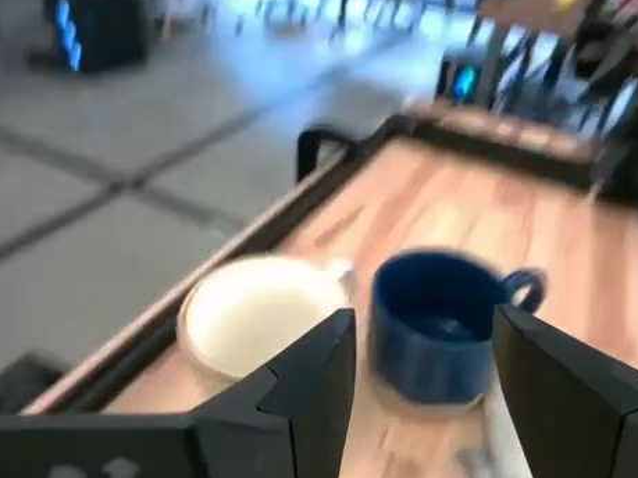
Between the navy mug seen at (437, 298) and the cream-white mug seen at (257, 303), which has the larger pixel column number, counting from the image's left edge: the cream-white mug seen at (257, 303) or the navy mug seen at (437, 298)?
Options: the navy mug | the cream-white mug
the navy mug
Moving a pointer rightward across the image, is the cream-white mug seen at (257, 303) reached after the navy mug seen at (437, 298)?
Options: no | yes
no
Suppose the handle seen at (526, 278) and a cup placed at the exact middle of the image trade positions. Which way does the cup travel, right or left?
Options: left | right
right
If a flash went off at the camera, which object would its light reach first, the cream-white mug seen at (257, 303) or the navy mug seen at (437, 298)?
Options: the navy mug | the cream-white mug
the cream-white mug
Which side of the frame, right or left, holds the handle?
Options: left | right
right
